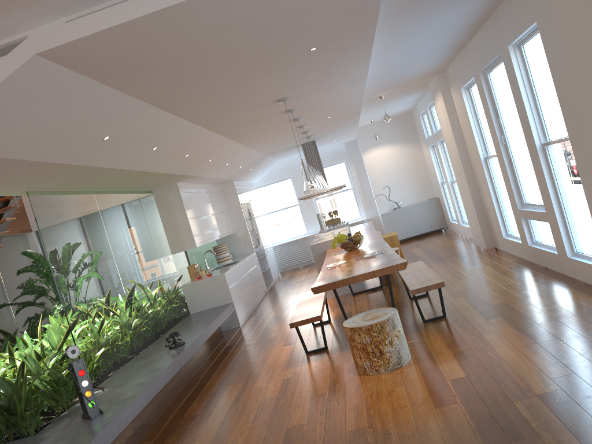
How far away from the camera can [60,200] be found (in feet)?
16.6

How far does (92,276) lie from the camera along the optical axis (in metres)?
5.22

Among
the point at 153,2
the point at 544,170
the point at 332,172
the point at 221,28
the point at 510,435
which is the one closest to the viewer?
the point at 153,2

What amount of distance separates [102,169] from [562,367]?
3.94 meters

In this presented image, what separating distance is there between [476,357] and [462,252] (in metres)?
4.43

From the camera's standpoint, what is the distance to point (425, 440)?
2.84 metres

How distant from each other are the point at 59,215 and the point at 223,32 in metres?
2.93

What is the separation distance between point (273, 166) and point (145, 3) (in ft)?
30.4

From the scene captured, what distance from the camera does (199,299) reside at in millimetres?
7500

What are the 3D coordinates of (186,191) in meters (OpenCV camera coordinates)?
(-1.66, -0.47, 7.75)

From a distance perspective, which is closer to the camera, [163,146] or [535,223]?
[163,146]

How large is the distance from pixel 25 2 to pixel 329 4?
1.60 m

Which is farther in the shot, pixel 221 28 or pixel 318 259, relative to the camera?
pixel 318 259

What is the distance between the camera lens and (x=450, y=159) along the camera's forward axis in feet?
27.2

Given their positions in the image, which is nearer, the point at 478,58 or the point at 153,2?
the point at 153,2

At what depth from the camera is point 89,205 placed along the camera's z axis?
5.58m

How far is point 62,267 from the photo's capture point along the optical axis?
4.75 metres

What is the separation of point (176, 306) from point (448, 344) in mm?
4126

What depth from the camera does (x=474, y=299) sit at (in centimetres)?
529

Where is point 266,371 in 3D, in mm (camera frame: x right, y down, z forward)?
(-282, 1443, 4950)

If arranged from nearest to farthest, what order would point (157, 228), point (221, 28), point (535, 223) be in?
1. point (221, 28)
2. point (535, 223)
3. point (157, 228)

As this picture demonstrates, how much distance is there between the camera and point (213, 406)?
174 inches

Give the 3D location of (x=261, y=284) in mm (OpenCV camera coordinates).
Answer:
(-657, 1167, 9626)
